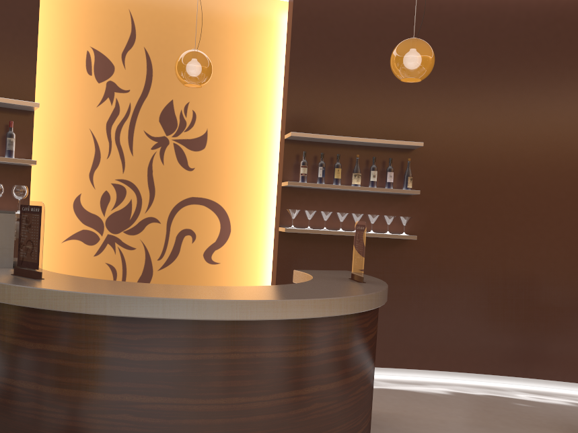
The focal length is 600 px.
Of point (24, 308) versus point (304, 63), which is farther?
point (304, 63)

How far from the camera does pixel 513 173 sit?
19.1ft

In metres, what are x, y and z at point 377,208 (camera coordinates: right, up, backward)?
(0.85, 0.07, -5.80)

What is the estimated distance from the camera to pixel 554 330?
577cm

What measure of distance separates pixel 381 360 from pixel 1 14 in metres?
4.51

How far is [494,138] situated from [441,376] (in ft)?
7.84

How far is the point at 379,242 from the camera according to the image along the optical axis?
580 cm

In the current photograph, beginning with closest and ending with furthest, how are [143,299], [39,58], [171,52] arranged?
[143,299]
[39,58]
[171,52]

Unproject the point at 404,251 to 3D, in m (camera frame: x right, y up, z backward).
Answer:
(1.12, -0.34, -5.82)

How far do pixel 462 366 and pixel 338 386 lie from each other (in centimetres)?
294

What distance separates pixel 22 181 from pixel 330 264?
283cm

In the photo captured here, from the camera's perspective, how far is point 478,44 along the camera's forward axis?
19.2 feet

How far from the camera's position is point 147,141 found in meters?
5.91

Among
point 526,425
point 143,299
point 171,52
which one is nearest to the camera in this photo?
point 143,299

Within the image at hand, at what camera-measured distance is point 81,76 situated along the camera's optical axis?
567 cm

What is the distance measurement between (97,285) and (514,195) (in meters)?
4.24

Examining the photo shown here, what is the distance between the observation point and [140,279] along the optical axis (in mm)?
5912

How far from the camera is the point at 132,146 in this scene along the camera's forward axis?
586cm

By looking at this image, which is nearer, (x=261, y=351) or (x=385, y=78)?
(x=261, y=351)

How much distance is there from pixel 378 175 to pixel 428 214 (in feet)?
2.03

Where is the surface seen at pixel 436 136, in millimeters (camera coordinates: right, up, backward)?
(1421, 775, -5839)

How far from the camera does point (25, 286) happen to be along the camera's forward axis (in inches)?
112

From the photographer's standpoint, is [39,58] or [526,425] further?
[39,58]
